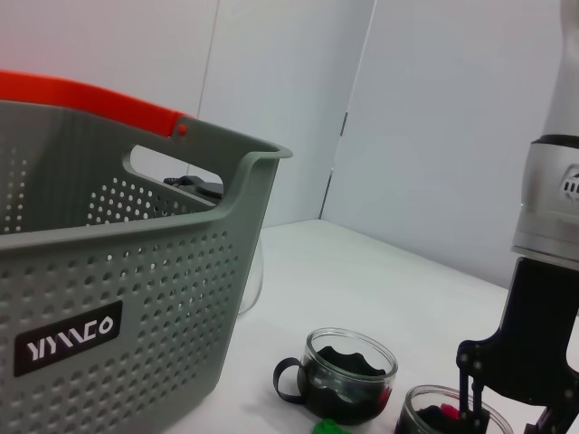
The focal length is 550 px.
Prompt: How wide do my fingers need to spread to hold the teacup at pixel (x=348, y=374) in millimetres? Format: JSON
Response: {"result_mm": 72}

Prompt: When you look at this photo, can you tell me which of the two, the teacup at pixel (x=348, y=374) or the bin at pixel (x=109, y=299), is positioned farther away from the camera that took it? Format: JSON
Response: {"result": "teacup"}

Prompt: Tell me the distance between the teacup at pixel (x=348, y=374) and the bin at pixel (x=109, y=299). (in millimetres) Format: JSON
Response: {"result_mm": 202}

